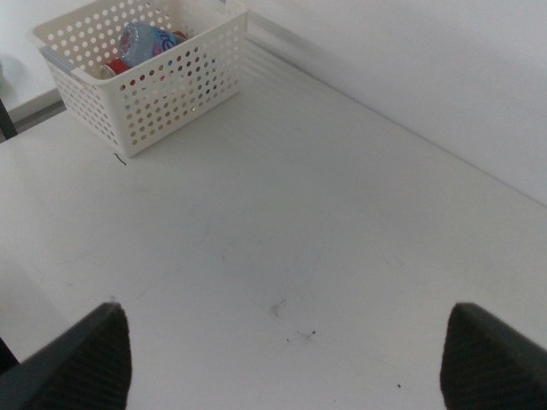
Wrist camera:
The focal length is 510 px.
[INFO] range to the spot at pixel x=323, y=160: 76.3 centimeters.
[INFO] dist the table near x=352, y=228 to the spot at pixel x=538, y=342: 24.8 centimeters.
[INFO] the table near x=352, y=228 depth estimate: 68.7 centimeters.
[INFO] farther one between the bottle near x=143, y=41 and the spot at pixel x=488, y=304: The bottle near x=143, y=41.
